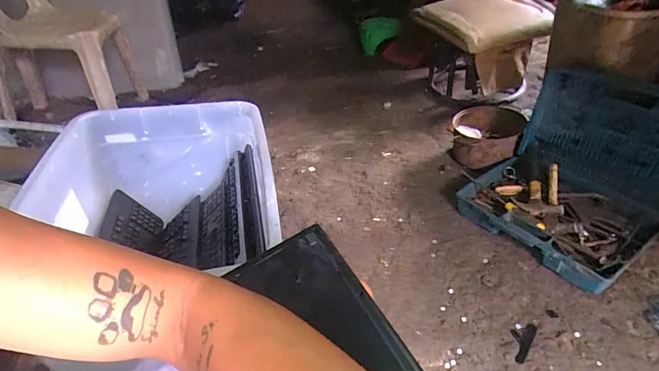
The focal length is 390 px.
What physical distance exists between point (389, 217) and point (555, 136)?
0.52m

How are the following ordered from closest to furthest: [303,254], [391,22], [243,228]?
[303,254]
[243,228]
[391,22]

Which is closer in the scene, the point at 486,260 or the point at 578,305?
the point at 578,305

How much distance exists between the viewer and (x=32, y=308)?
8.43 inches

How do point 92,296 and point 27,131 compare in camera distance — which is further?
point 27,131

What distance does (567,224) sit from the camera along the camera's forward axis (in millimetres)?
946

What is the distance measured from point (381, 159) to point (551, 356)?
2.506 ft

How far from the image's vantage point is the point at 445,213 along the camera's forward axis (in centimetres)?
112.5

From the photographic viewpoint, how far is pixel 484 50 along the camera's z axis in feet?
4.32

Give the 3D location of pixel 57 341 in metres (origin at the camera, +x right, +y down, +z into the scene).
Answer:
(-0.158, 0.091, 0.226)

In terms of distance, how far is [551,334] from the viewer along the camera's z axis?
82.4cm

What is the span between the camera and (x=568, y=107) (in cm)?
104.9

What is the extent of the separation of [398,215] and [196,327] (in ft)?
3.03

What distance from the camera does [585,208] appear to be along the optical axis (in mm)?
990

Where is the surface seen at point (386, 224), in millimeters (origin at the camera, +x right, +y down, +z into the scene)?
(167, 114, 1137)

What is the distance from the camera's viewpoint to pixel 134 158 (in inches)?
36.95

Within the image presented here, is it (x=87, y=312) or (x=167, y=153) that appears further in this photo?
(x=167, y=153)

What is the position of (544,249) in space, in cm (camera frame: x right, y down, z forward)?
(50.3, 15.0, 90.9)

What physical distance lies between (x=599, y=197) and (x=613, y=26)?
1.357 ft

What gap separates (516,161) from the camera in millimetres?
1151

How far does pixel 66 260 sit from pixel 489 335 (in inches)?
32.90

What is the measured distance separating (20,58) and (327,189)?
1127mm

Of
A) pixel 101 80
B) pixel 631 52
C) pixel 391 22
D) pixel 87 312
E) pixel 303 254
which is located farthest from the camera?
pixel 391 22
